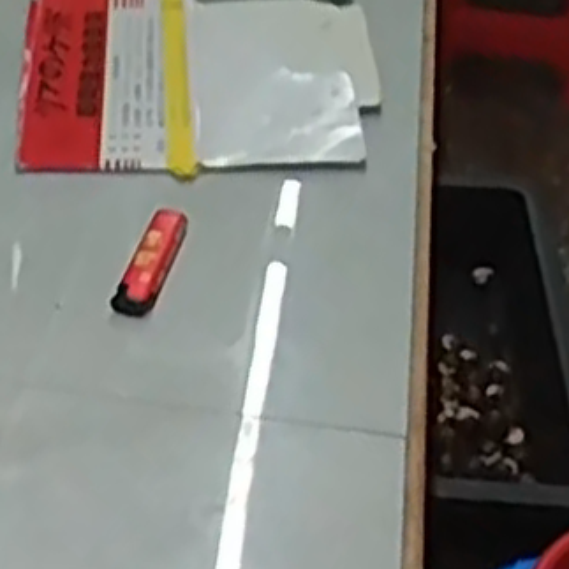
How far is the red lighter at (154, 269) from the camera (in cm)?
62.9
